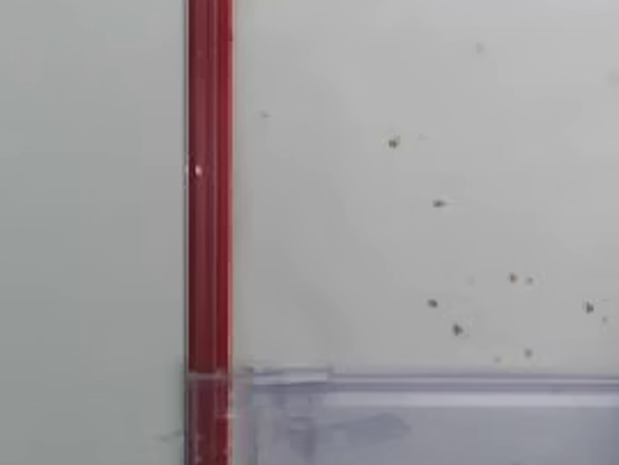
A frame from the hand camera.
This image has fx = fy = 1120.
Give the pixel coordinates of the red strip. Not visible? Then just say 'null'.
x=212, y=61
